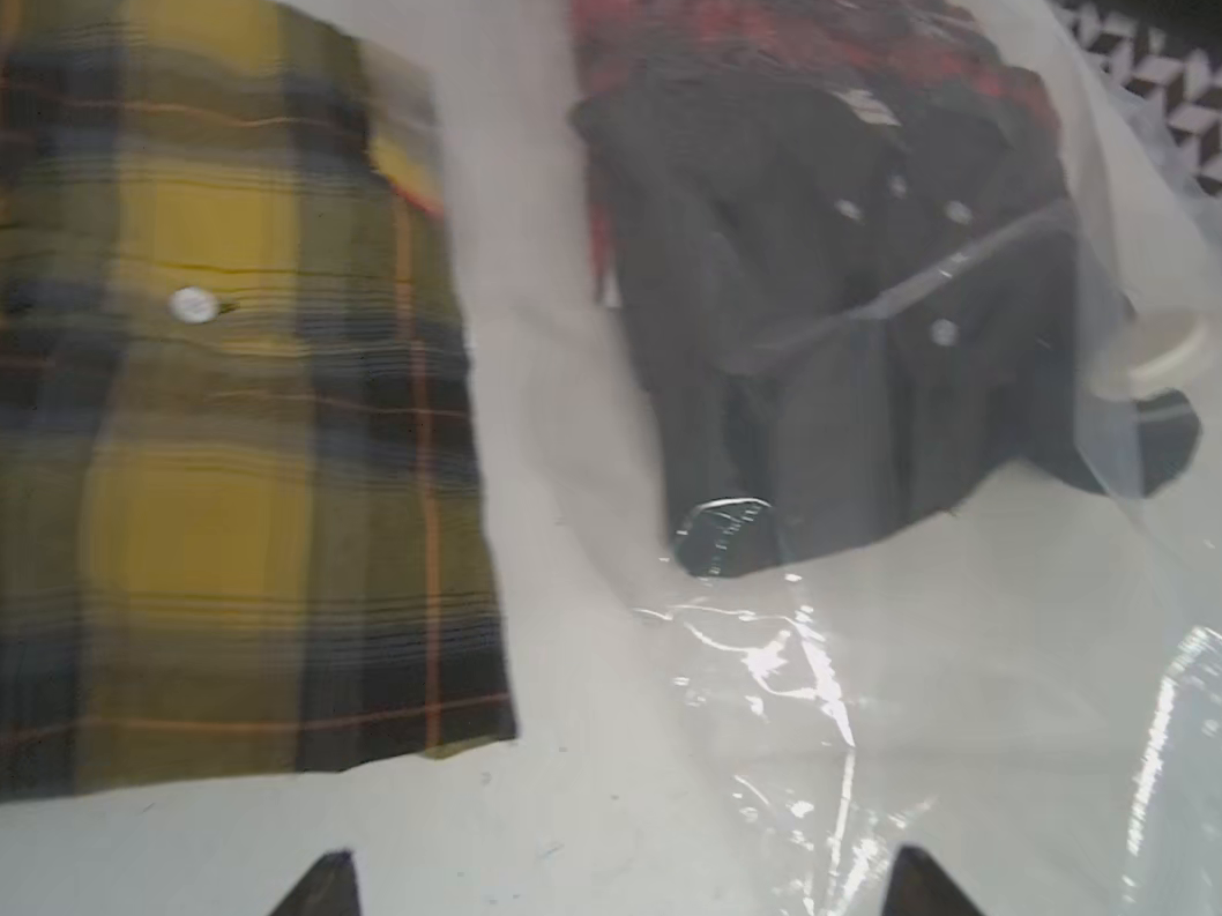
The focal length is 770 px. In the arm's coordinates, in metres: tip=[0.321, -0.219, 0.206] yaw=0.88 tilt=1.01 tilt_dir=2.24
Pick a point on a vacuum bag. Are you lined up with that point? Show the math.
Vacuum bag: at (969, 766)
Spot straight below the gripper: (367, 856)
Gap right in the picture ≈ 0.250 m
Gap up in the picture ≈ 0.032 m
Picture right, in the arm's axes = (cos(yaw), sin(yaw)) = (cos(0.88), sin(0.88)) = (0.637, 0.771)
Picture up, in the arm's axes = (-sin(yaw), cos(yaw)) = (-0.771, 0.637)
Move = gap right × picture right + gap up × picture up = 0.250 × (0.637, 0.771) + 0.032 × (-0.771, 0.637) = (0.135, 0.213) m
Goal = tip + move = (0.321, -0.219) + (0.135, 0.213) = (0.456, -0.006) m
Length of the move = √(0.135² + 0.213²) = 0.252 m
Lined up (within 0.02 m)? 0.252 ≥ 0.02, so no
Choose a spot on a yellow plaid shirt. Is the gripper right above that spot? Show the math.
Yellow plaid shirt: at (10, 404)
Spot straight below the gripper: (367, 856)
Gap right in the picture ≈ -0.131 m
Gap up in the picture ≈ 0.120 m
Picture right, in the arm's axes = (cos(yaw), sin(yaw)) = (cos(0.88), sin(0.88)) = (0.637, 0.771)
Picture up, in the arm's axes = (-sin(yaw), cos(yaw)) = (-0.771, 0.637)
Move = gap right × picture right + gap up × picture up = -0.131 × (0.637, 0.771) + 0.120 × (-0.771, 0.637) = (-0.176, -0.025) m
Goal = tip + move = (0.321, -0.219) + (-0.176, -0.025) = (0.145, -0.244) m
Length of the move = √((-0.176)² + (-0.025)²) = 0.178 m
Lined up (within 0.02 m)? 0.178 ≥ 0.02, so no
